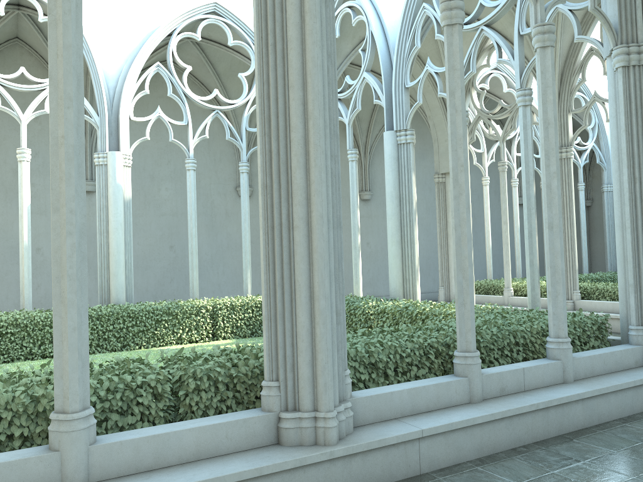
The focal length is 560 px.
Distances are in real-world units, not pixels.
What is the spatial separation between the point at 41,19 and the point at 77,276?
990 cm

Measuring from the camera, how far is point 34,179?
48.3ft

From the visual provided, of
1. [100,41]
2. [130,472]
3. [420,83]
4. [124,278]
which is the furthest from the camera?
[100,41]

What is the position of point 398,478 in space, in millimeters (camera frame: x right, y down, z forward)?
(580, 1793, 4202)

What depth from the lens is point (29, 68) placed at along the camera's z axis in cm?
1479

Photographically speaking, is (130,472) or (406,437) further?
(406,437)

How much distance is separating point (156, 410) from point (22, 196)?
845 cm

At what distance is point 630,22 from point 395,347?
482 centimetres

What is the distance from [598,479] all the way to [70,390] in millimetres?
3733

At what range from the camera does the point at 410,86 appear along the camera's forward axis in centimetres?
1028

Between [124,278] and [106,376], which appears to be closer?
[106,376]

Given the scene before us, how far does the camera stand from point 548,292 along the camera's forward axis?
18.8 feet

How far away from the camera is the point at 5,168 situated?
1439cm

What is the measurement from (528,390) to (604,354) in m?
1.23

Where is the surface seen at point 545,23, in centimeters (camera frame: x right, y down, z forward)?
(232, -225, 577)

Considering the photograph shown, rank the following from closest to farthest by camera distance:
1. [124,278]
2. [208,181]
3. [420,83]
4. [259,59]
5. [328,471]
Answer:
[328,471], [259,59], [420,83], [124,278], [208,181]

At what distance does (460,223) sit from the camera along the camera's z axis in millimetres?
5099

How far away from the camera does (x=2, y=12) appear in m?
10.8

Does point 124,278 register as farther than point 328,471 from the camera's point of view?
Yes

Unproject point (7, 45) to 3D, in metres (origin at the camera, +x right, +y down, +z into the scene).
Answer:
(-8.18, -5.10, 14.53)

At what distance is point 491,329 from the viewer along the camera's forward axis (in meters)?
5.95

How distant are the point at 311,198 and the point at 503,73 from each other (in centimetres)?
1556

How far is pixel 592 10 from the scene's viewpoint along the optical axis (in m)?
6.39
